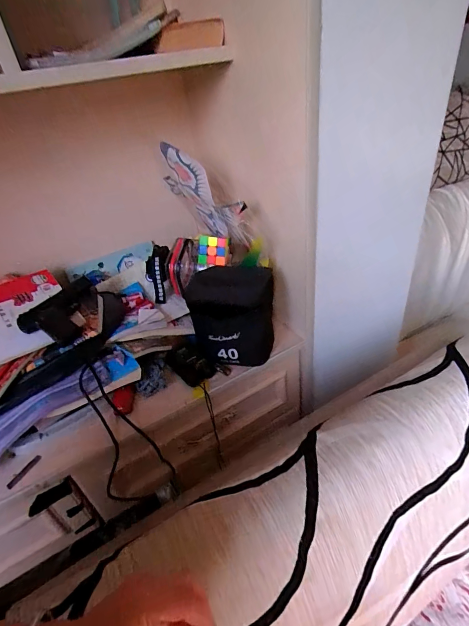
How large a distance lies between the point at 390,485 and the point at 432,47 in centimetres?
65.4

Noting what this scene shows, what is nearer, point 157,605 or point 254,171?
point 157,605

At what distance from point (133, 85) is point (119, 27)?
3.54 inches

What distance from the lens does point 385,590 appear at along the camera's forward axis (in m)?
0.465

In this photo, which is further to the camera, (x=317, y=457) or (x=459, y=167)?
(x=459, y=167)

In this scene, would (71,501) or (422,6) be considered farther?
(71,501)

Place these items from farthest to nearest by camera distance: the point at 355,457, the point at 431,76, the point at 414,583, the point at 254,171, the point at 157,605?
the point at 254,171
the point at 431,76
the point at 414,583
the point at 355,457
the point at 157,605

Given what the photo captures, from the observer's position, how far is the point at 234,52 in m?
0.569

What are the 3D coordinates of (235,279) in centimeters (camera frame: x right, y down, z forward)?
(0.2, -6.3, 64.8)

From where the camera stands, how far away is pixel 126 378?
61.1cm

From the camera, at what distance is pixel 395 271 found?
0.799 m

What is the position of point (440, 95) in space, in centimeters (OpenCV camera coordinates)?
(35.5, -37.5, 59.7)

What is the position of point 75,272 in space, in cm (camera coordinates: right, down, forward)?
(-36.4, -9.3, 79.6)

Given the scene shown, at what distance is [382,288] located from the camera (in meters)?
0.815

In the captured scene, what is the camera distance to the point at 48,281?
69.4cm

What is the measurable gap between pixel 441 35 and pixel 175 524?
793mm

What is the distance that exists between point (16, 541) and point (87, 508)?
0.111 metres

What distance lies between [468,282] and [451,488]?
964 mm

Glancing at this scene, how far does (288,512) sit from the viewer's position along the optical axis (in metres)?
0.412

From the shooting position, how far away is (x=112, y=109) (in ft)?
1.953

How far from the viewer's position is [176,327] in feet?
2.270

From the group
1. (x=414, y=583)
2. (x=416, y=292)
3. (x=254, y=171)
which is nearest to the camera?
(x=414, y=583)

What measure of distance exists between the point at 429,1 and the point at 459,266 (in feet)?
2.899
